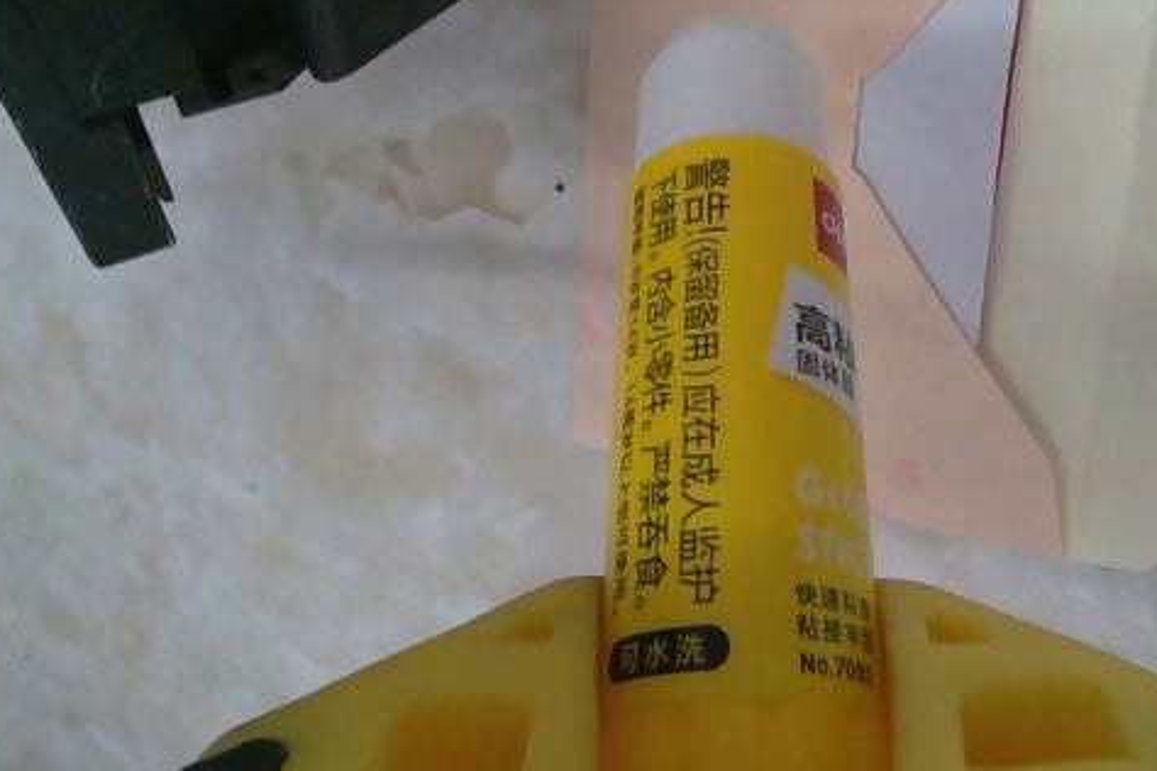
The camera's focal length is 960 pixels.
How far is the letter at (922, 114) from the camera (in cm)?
18.4
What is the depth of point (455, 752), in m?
0.064
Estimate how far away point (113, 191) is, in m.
0.116
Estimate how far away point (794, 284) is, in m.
0.090
